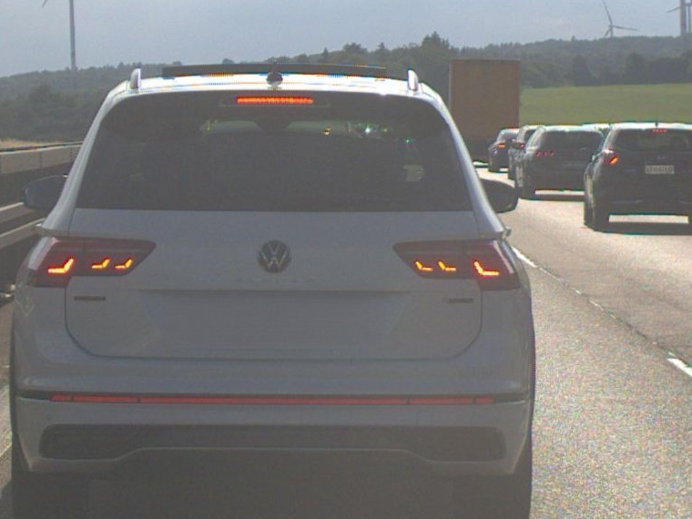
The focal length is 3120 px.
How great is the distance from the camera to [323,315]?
10.2 meters

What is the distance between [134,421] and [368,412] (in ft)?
2.58

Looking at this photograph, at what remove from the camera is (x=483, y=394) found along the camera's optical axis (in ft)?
33.2

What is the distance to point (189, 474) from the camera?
10.1 meters

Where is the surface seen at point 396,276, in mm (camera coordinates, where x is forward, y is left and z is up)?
(10146, -164, -54)

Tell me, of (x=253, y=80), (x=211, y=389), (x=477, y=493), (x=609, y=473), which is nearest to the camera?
(x=211, y=389)

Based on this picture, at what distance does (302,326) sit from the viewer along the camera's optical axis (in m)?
10.2

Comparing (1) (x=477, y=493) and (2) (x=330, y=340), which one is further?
(1) (x=477, y=493)

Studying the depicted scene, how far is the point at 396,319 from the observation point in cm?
1019

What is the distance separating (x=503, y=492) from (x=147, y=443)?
121 cm

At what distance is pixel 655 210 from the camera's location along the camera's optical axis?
140ft

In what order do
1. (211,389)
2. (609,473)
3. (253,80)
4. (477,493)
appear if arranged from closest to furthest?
(211,389) → (477,493) → (253,80) → (609,473)

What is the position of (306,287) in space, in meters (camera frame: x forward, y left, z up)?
(10.19, 0.13, -0.09)

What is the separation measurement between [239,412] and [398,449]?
1.82ft

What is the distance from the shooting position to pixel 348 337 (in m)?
10.1

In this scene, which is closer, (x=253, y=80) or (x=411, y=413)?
(x=411, y=413)

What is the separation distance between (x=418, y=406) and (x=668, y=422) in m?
5.53

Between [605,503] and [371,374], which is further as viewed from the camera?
[605,503]

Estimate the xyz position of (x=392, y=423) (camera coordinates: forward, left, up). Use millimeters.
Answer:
(10298, -155, -538)

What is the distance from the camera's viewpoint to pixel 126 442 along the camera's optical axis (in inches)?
397

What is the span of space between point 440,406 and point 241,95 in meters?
1.25

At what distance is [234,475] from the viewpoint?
10.2 m

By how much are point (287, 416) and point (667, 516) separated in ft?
7.55
